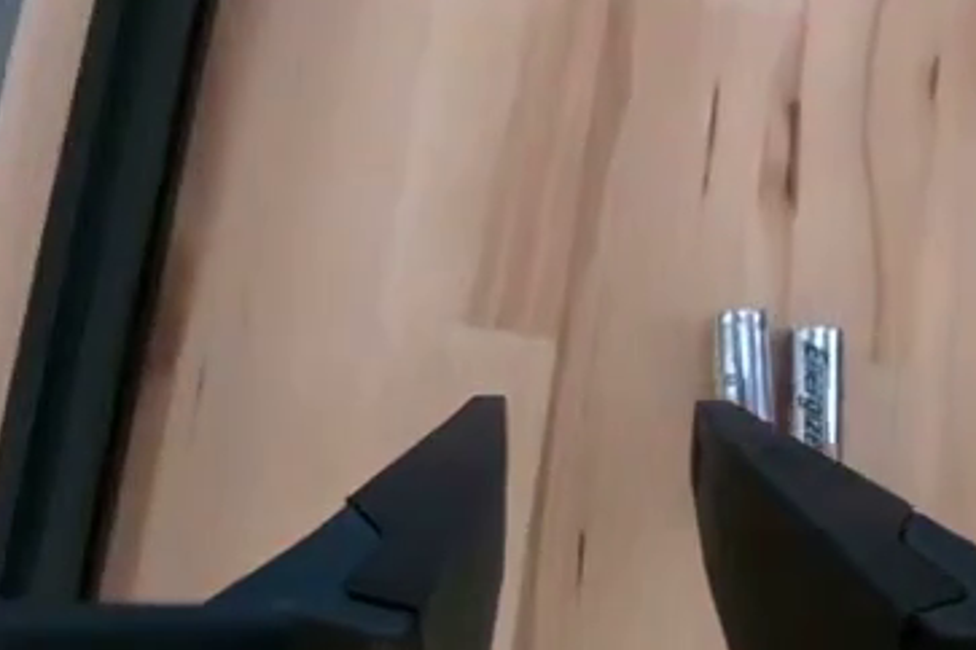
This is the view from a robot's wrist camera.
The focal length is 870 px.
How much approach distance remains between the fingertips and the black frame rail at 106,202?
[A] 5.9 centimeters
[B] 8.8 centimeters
B

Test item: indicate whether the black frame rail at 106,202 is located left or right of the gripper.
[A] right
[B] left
B

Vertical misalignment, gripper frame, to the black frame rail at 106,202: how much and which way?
Up by 0.9 centimeters

